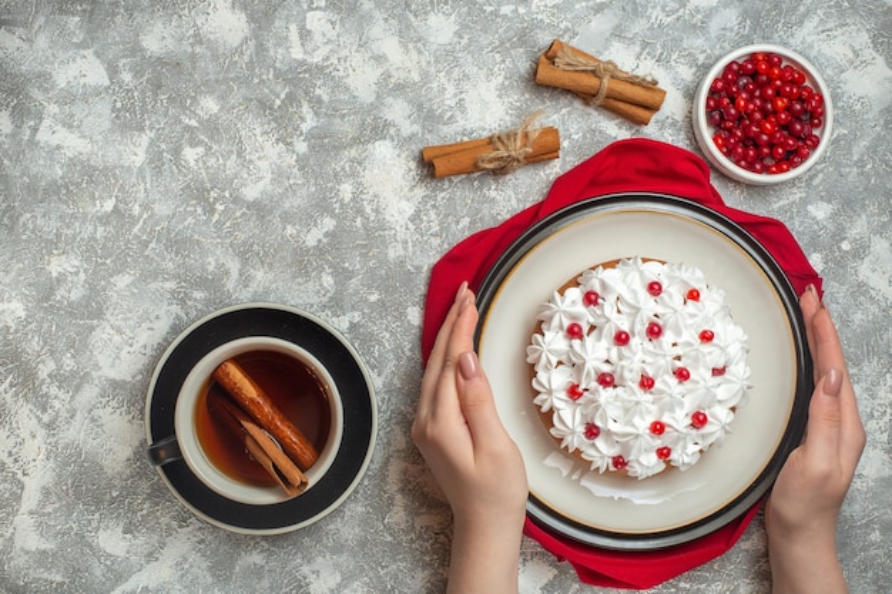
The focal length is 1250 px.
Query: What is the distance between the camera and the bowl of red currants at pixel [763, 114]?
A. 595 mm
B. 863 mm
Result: B
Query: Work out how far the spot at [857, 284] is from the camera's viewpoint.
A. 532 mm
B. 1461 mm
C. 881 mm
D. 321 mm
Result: C
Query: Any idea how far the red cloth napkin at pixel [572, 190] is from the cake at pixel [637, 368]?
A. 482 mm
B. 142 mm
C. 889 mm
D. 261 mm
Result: B
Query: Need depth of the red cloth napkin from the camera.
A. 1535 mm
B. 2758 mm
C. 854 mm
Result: C
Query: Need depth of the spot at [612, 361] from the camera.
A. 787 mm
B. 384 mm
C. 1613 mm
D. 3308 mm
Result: A
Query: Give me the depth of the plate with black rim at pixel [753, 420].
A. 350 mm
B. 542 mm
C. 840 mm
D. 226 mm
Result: C
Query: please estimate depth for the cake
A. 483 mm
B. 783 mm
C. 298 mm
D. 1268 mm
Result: B
